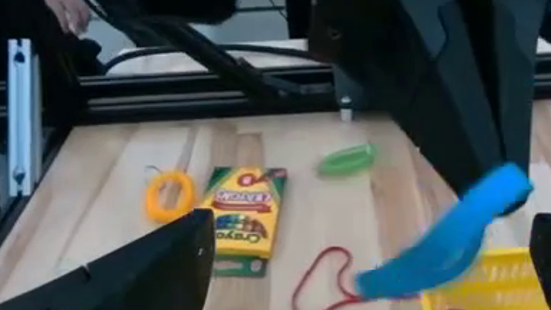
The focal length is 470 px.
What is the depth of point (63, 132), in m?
0.51
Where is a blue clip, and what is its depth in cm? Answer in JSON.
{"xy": [438, 259], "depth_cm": 10.4}
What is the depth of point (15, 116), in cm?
44.2
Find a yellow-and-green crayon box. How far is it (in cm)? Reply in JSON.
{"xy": [243, 194], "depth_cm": 41.5}
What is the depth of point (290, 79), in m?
0.55
